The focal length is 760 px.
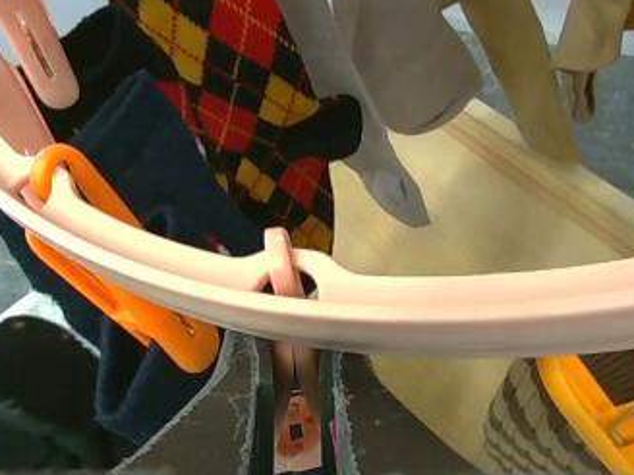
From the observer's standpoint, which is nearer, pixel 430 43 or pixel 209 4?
pixel 209 4

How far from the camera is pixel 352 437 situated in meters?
0.09

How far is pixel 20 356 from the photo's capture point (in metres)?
0.29

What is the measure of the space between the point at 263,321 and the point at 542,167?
1.552 ft

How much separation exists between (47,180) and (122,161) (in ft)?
0.27

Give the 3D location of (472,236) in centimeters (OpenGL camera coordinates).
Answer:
(11.8, 0.1, -57.4)

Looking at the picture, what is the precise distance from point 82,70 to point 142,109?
48mm

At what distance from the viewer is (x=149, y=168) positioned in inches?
9.42

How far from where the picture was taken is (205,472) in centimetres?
7.7

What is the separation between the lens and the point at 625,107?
61.0 centimetres

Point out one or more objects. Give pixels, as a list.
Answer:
- ring (513, 311)
- pink clip (300, 433)

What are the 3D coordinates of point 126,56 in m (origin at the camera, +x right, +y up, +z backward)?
(-0.071, 0.067, -0.279)

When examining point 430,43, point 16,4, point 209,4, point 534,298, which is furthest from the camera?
point 430,43

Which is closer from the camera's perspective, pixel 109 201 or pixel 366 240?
pixel 109 201

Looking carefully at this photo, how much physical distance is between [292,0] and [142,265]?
24.0cm

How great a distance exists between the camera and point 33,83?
9.83 inches

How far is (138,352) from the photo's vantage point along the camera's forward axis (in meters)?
0.20

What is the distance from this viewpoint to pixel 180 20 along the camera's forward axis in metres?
0.31
